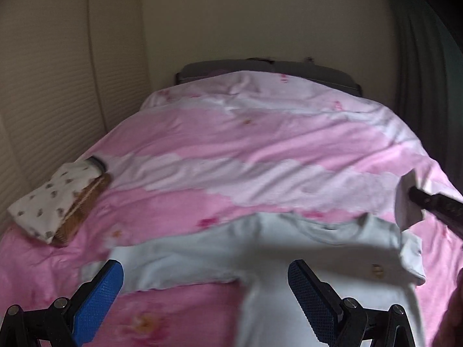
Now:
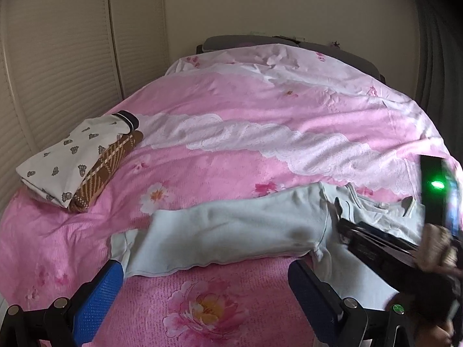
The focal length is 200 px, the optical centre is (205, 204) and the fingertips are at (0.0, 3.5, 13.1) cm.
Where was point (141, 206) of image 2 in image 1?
[105, 242]
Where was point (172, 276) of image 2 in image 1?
[122, 298]
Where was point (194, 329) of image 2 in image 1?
[135, 338]
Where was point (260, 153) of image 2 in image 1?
[205, 190]
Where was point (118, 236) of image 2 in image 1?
[86, 267]
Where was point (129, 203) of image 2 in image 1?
[97, 240]
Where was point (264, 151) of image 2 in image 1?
[211, 187]
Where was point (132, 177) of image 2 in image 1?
[101, 217]
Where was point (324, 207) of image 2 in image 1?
[260, 236]
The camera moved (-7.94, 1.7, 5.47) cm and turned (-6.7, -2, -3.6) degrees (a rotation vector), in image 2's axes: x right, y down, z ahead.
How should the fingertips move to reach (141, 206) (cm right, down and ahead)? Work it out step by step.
Match in image 1: (105, 242)
Lens distortion: too large to triangulate
Depth by eye ≈ 29.2 cm
Right of the camera ≈ -9.6 cm
Down from the camera ≈ 0.3 cm
Offset = (right, down, depth) - fingertips = (-9.6, 0.3, 29.2) - (0.0, 3.5, 13.1) = (-9.6, -3.2, 16.1) cm
Would the fingertips close on that exact spot? no
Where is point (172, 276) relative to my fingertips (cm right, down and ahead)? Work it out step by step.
Match in image 1: (122, 298)
Lens distortion: too large to triangulate
Depth by eye ≈ 20.4 cm
Right of the camera ≈ -3.6 cm
Down from the camera ≈ 7.8 cm
Offset = (right, down, depth) - fingertips = (-3.6, 7.8, 20.4) - (0.0, 3.5, 13.1) = (-3.6, 4.3, 7.3) cm
Would the fingertips close on that exact spot? no
